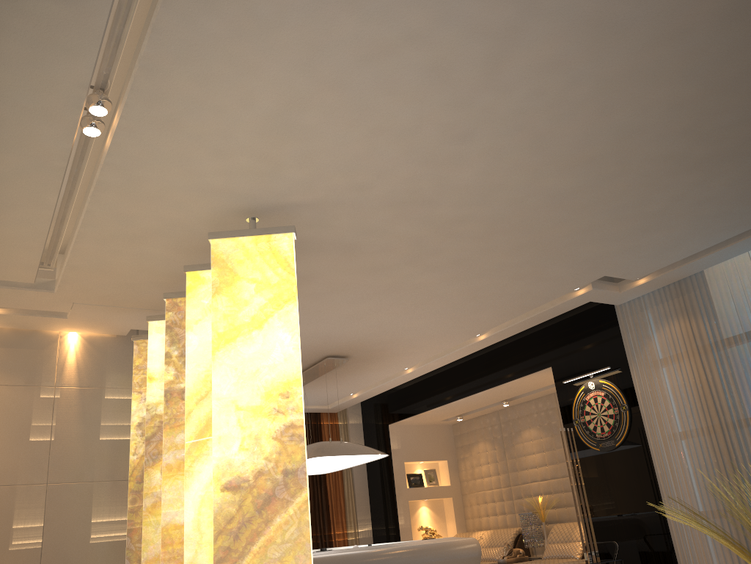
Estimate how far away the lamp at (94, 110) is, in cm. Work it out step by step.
Edges: (102, 89), (87, 136)
True size ≈ 21.4 cm
Size in the image = sqrt((102 - 87)^2 + (136 - 89)^2) = 49 px
Focal length ≈ 650 px
Distance = focal length * true size / size in the image = 650 * 21.4 / 49 = 283.9 cm
